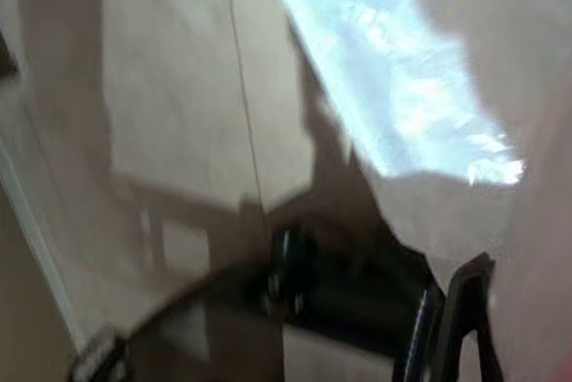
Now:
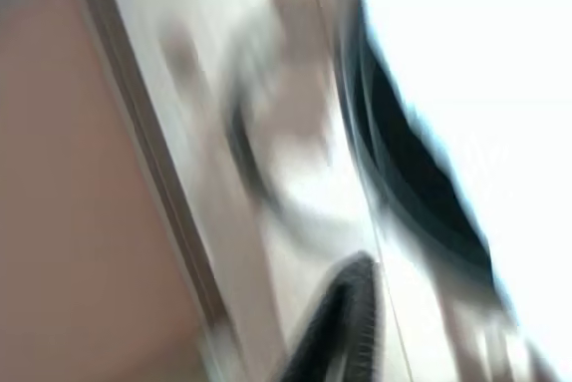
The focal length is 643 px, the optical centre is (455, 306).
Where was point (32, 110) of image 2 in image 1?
out of view
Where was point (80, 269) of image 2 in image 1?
out of view
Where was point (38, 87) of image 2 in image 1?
out of view
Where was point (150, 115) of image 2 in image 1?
out of view
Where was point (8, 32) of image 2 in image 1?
out of view
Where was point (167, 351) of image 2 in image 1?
out of view
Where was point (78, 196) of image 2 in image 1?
out of view
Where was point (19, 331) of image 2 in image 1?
out of view
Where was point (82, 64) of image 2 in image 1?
out of view
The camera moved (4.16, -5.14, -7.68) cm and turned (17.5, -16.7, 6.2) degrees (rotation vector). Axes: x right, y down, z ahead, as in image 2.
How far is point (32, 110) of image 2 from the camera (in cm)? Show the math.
Same point in image 1: out of view, so can't triangulate
Depth ≈ 67.2 cm
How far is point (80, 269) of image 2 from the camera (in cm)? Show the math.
Same point in image 1: out of view, so can't triangulate
Depth ≈ 72.3 cm
